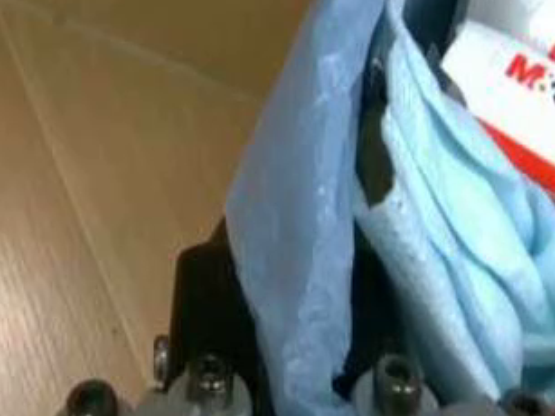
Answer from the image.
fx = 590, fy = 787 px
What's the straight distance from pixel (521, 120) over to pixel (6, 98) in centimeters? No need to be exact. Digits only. 28
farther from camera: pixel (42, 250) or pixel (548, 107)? pixel (42, 250)
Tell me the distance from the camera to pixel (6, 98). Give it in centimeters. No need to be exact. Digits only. 32
